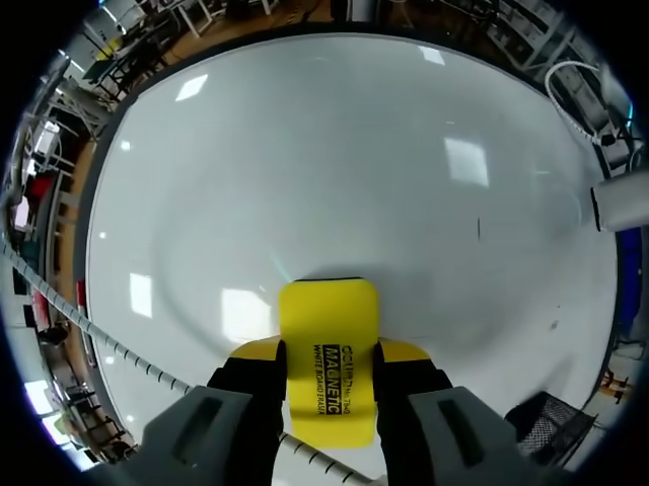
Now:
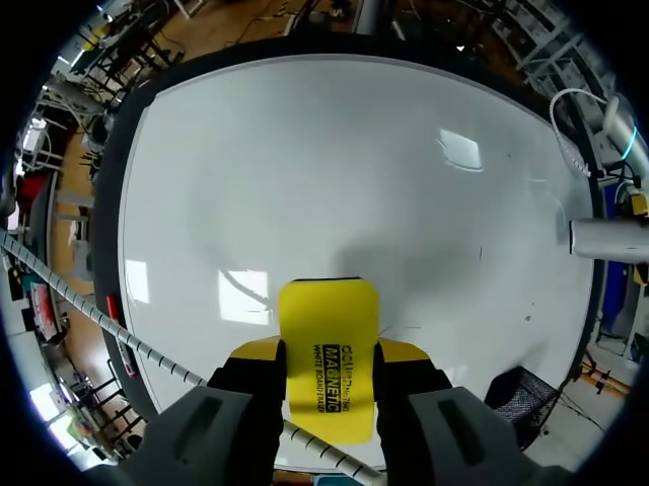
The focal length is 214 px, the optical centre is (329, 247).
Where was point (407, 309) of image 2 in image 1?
hidden
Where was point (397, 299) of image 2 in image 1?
hidden
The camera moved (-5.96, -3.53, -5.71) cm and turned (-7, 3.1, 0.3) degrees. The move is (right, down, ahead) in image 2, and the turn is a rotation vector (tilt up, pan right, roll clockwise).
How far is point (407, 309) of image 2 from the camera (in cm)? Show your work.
In image 1: hidden, so can't triangulate
Depth ≈ 18.6 cm
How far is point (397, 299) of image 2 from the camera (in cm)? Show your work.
In image 1: hidden, so can't triangulate
Depth ≈ 18.6 cm
